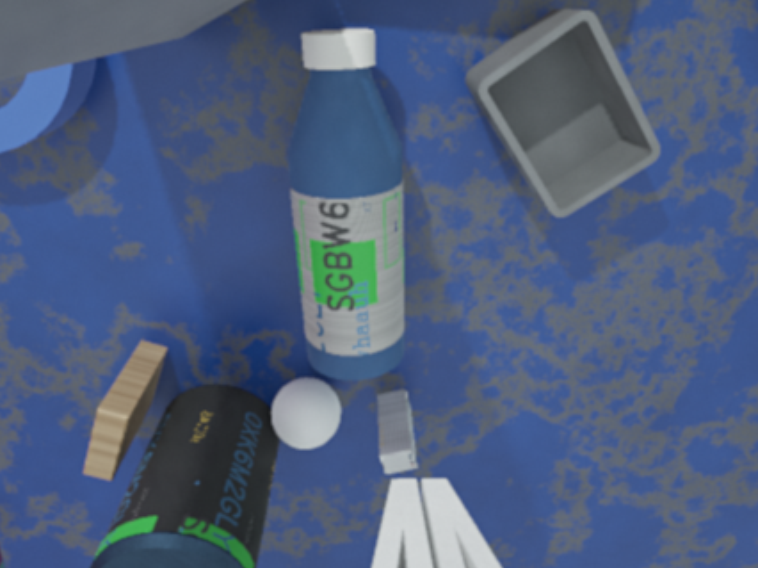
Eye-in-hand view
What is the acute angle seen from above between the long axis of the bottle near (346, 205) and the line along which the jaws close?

approximately 88 deg

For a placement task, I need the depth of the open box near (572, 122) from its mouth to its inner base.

approximately 31 mm

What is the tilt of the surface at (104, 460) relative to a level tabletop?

approximately 0 deg

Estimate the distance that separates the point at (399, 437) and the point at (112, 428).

approximately 147 mm

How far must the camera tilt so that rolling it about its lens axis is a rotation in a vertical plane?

approximately 62 deg

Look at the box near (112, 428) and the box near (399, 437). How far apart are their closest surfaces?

approximately 129 mm

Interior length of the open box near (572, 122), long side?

approximately 68 mm

